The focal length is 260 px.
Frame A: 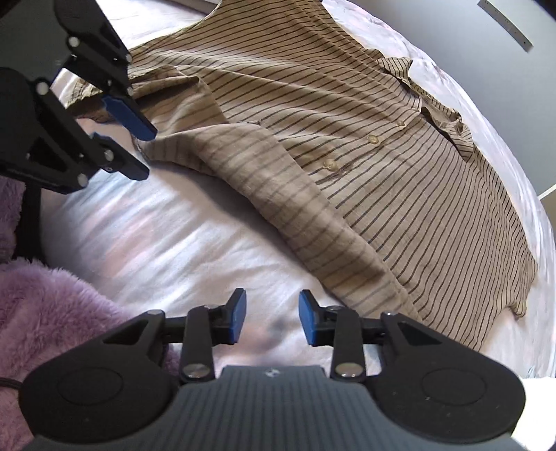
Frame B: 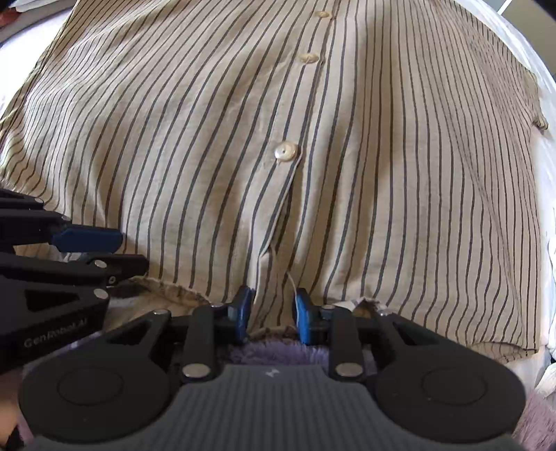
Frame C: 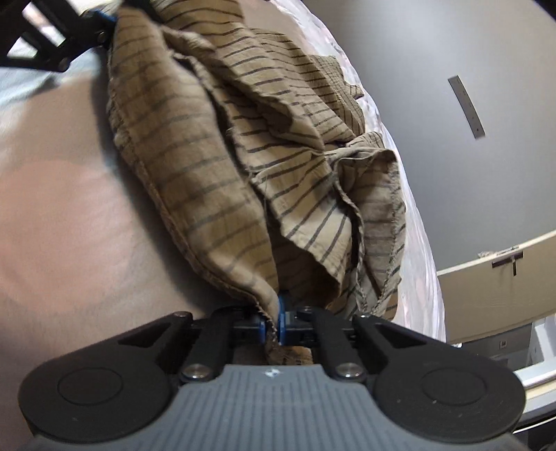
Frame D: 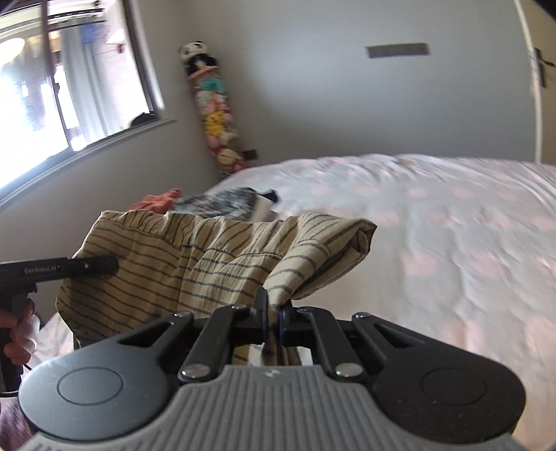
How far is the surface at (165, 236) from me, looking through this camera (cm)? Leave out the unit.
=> 25.5
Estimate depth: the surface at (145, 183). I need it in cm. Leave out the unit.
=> 162.6
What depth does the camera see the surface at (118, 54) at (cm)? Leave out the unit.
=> 202.6
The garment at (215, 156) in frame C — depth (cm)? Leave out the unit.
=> 9.5
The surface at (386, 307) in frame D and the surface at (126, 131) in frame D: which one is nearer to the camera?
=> surface at (386, 307) in frame D
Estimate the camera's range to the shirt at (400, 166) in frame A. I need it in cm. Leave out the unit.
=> 30.6
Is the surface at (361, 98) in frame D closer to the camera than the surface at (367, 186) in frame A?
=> No.
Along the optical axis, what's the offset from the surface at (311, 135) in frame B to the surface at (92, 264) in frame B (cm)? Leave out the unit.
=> -5.0
